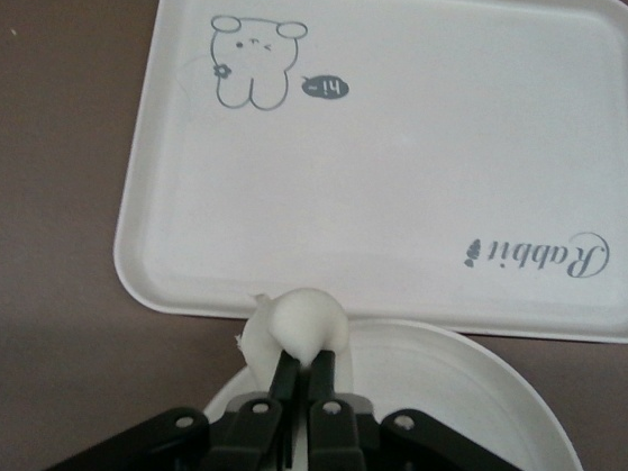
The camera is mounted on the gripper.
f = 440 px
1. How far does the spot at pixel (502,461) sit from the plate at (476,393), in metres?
0.131 metres
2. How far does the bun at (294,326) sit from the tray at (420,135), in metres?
0.154 metres
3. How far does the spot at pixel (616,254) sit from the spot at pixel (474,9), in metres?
0.176 metres
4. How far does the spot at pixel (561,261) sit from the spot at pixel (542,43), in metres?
0.142 metres
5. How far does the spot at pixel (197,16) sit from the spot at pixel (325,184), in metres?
0.134 metres
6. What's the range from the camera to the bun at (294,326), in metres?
0.155 metres
